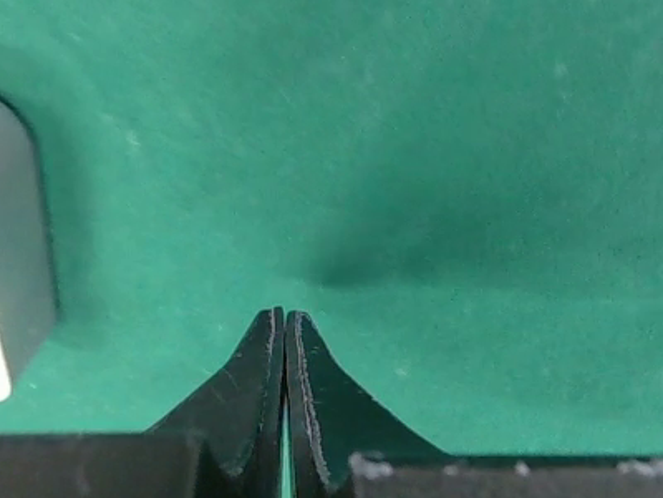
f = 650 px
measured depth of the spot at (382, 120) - 5 in
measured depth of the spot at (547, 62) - 5 in
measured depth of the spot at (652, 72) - 5 in
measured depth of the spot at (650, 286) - 6 in
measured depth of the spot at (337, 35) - 5 in
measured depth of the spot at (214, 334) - 7 in
